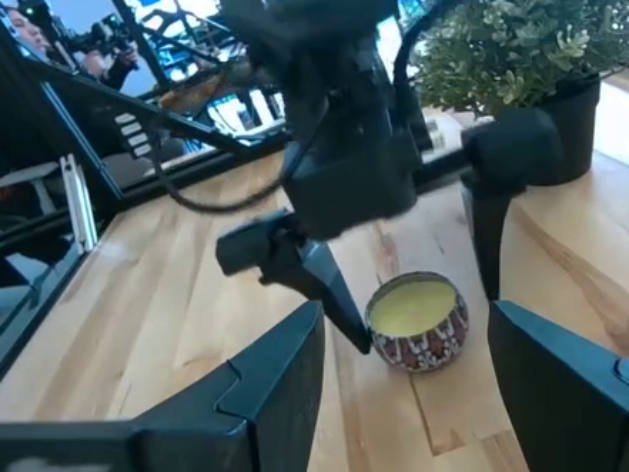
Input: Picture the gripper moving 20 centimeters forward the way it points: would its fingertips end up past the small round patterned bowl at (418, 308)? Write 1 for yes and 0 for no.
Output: 1
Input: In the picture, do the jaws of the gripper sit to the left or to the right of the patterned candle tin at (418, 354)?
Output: left
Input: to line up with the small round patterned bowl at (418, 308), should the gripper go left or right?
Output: right
